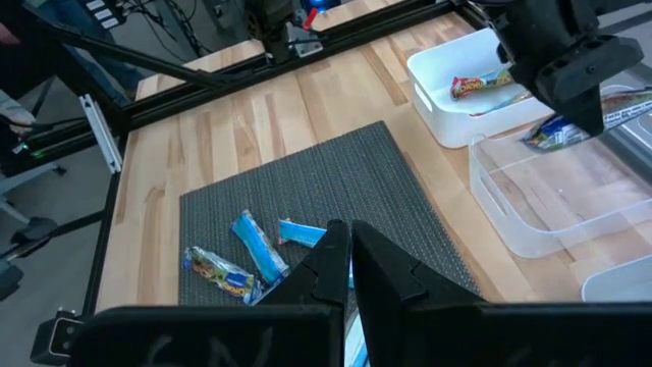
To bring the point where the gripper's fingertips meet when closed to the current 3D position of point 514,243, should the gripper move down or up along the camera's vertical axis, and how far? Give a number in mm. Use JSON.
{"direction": "down", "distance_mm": 48}

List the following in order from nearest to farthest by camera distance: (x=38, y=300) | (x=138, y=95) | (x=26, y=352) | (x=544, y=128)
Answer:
(x=544, y=128) → (x=138, y=95) → (x=26, y=352) → (x=38, y=300)

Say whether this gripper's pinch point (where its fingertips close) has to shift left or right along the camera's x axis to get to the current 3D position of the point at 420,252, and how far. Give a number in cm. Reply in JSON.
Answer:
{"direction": "right", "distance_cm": 10.5}

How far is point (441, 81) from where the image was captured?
51.6 centimetres

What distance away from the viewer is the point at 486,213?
398mm

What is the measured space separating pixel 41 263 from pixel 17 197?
2.227ft

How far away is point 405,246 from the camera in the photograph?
40.6 cm

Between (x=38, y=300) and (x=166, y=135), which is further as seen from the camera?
(x=38, y=300)

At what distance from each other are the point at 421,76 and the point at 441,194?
0.186m

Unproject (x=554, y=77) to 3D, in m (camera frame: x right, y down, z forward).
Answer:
(0.163, -0.073, 0.232)

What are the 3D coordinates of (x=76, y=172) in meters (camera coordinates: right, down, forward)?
(-1.547, -0.052, 2.056)

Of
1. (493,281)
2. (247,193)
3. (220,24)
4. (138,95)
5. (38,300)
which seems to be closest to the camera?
(493,281)

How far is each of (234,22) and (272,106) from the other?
7.632 feet

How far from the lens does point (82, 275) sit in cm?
156.1

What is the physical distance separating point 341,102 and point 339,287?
550 mm

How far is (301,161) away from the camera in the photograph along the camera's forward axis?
0.530m

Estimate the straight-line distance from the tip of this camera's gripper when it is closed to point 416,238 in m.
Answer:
0.321

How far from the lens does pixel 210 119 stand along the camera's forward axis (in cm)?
65.4

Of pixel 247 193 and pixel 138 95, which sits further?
pixel 138 95

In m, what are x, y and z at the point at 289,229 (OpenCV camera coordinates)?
(-0.043, 0.062, 0.423)

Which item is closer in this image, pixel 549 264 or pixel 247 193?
pixel 549 264

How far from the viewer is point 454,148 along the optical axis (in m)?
0.474

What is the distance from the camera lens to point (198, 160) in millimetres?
591

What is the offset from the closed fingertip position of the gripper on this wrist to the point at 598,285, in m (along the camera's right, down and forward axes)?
(0.226, 0.072, 0.172)

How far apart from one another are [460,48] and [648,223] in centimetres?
31.5

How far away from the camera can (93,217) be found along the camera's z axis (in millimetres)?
1779

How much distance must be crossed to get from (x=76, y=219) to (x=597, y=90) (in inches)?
87.17
